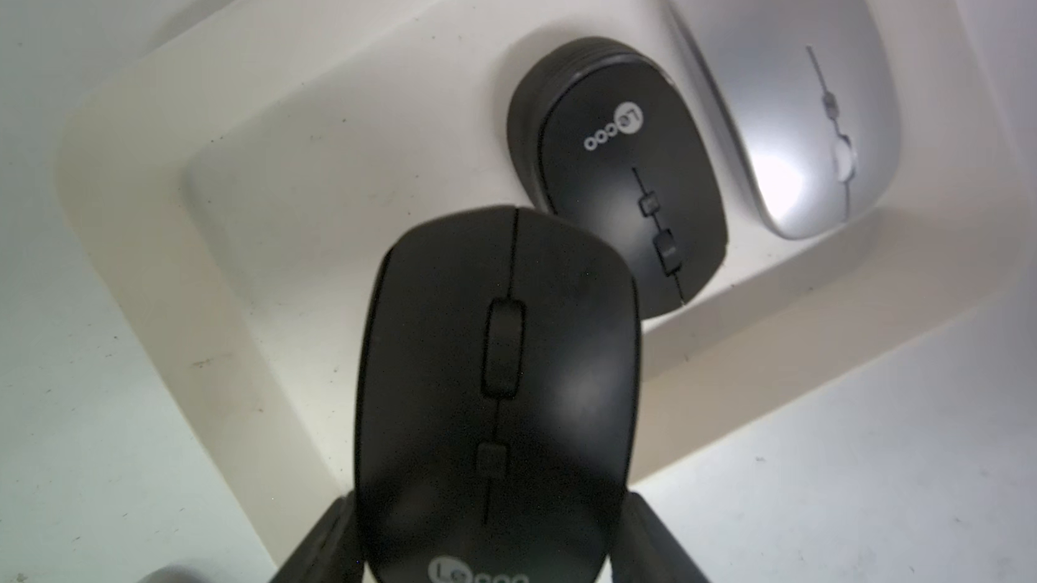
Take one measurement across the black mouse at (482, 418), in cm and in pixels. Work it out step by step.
Physical span ≈ 5.8 cm
Opposite edges: (357, 405), (632, 435)
Apparent span = √((632 − 357)² + (435 − 405)²) = 277 px
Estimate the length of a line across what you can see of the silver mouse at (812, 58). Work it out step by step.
Physical span ≈ 6.4 cm
Opposite edges: (715, 98), (878, 32)
Apparent span = √((878 − 715)² + (98 − 32)²) = 176 px
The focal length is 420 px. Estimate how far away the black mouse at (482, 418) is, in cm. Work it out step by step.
Distance = focal length × physical span ÷ apparent span = 420 × 5.8 ÷ 277 = 8.8 cm
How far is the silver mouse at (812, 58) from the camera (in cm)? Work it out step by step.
Distance = focal length × physical span ÷ apparent span = 420 × 6.4 ÷ 176 = 15.3 cm
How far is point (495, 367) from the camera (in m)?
0.087
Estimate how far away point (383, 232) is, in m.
0.171
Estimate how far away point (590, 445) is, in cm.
8.6
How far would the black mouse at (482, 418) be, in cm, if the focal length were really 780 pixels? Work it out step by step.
Distance = focal length × physical span ÷ apparent span = 780 × 5.8 ÷ 277 = 16.3 cm
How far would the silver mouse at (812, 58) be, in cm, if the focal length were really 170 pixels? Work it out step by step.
Distance = focal length × physical span ÷ apparent span = 170 × 6.4 ÷ 176 = 6.2 cm
